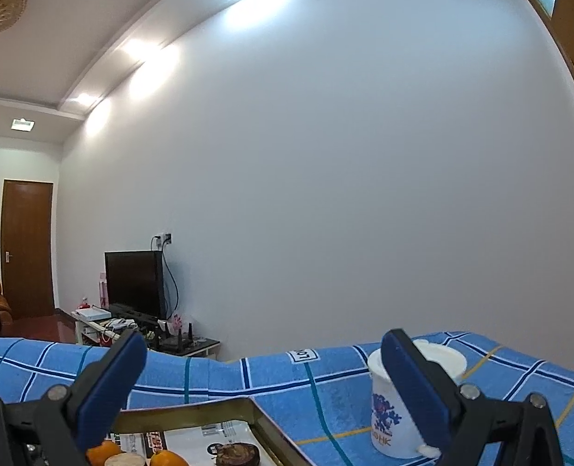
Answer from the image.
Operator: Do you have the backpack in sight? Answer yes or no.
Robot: No
Operator: Given the surface at x=268, y=86 and the tray located at x=298, y=457, return the one closer to the camera. Answer "skip" if you can't see it.
Robot: The tray located at x=298, y=457 is closer to the camera.
